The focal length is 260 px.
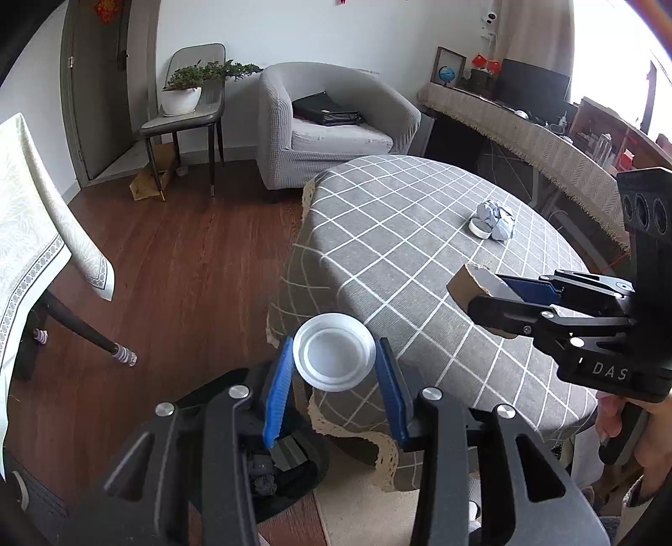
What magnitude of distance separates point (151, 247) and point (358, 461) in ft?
3.533

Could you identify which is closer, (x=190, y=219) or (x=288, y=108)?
(x=288, y=108)

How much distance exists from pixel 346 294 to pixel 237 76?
1.387 meters

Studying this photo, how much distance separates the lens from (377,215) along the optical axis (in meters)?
0.270

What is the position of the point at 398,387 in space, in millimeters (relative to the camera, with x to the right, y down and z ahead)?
(23, 38, 84)

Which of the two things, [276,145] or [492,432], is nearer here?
[492,432]

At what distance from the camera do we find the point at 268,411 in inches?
2.82

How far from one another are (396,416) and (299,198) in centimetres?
125.2

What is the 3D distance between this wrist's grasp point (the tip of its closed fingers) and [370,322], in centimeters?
5.3

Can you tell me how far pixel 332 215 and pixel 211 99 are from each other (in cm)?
138.1

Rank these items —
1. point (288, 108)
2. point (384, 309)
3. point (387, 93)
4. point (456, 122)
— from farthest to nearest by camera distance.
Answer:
point (456, 122), point (387, 93), point (288, 108), point (384, 309)

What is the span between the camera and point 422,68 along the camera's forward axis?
1214 millimetres

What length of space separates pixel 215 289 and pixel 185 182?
898 millimetres

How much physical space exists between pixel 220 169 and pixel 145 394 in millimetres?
1342

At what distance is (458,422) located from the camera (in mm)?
62

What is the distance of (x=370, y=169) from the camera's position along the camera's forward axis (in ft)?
1.135

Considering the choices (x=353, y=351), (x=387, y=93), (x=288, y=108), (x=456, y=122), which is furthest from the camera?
(x=456, y=122)

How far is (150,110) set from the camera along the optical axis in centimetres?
104.6

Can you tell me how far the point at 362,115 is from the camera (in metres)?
1.166

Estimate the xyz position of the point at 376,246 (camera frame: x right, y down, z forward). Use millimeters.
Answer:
(39, -30, 234)

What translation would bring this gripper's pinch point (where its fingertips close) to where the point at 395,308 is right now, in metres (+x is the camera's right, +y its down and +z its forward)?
(0.046, -0.012, 0.057)

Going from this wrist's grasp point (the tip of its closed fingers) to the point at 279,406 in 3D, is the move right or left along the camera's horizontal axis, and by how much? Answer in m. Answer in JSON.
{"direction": "left", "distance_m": 0.019}

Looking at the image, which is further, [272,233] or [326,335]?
[272,233]

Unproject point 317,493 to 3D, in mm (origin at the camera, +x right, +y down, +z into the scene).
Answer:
(-38, 499, 446)

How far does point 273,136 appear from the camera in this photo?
0.876 meters

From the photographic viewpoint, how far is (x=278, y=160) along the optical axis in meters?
0.958

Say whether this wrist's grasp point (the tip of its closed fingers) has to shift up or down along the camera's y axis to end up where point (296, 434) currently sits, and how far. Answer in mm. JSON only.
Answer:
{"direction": "down", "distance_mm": 324}
